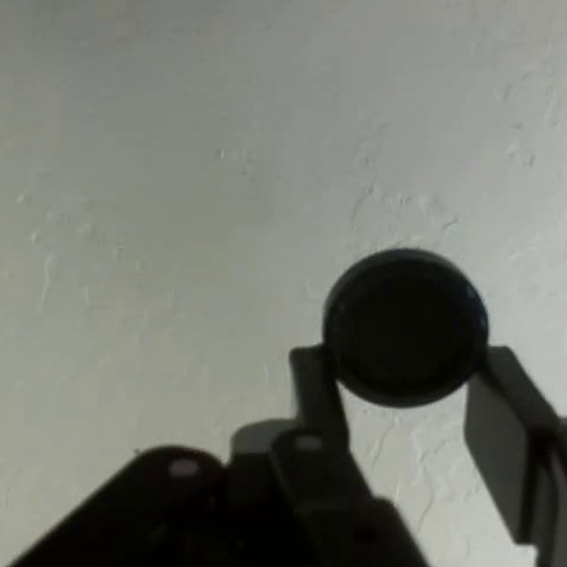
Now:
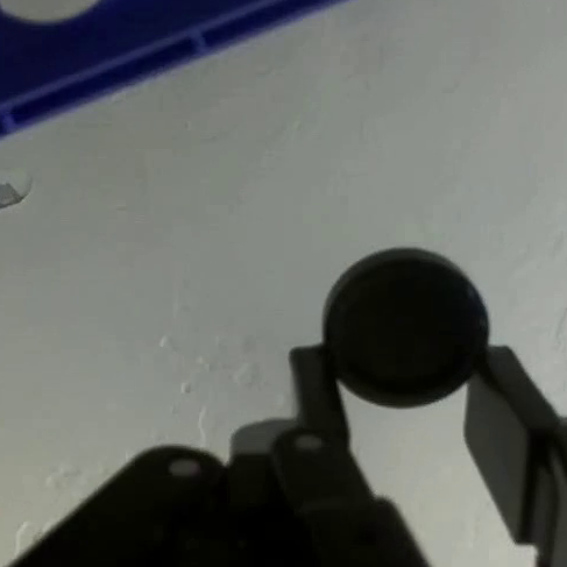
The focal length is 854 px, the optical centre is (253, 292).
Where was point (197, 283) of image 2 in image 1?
[53, 154]
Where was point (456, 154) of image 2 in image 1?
[279, 64]
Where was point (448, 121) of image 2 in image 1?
[274, 37]
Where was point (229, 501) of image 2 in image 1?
on the gripper
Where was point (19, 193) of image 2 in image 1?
out of view
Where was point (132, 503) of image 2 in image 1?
on the gripper
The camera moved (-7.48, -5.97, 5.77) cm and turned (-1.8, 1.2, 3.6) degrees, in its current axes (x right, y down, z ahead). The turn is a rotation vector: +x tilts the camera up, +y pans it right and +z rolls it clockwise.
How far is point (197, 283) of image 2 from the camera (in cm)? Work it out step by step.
In image 1: (53, 154)
Lens distortion: small
With the camera's turn undone = (53, 154) rotated by (1.8, -1.2, -3.6) degrees = (24, 139)
Disparity in x = 24 - 197 = -173 px
Pixels from centre = 24 - 253 = -229 px
Depth = (focal length × move right - pixels from centre × move ahead) / disparity = (854 × (-7.48) - (-229) × 5.77) / (-173) = (-6387.92 - (-1321.33)) / (-173) = -5066.59 / (-173) = 29.3 cm
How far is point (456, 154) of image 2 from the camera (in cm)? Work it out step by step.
In image 1: (279, 64)
Lens distortion: small
With the camera's turn undone = (279, 64) rotated by (1.8, -1.2, -3.6) degrees = (246, 34)
Disparity in x = 246 - 456 = -210 px
Pixels from centre = 246 - 253 = -7 px
Depth = (focal length × move right - pixels from centre × move ahead) / disparity = (854 × (-7.48) - (-7) × 5.77) / (-210) = (-6387.92 - (-40.39)) / (-210) = -6347.53 / (-210) = 30.2 cm
